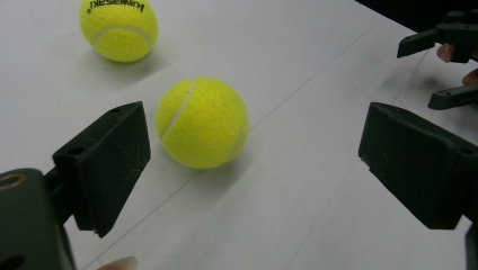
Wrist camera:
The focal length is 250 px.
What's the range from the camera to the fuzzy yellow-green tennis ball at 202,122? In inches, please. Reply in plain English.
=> The depth of the fuzzy yellow-green tennis ball at 202,122 is 5.9 inches.
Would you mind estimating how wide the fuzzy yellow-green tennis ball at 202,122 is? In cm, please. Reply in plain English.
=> A gripper closing on the fuzzy yellow-green tennis ball at 202,122 needs an opening of about 6.1 centimetres.
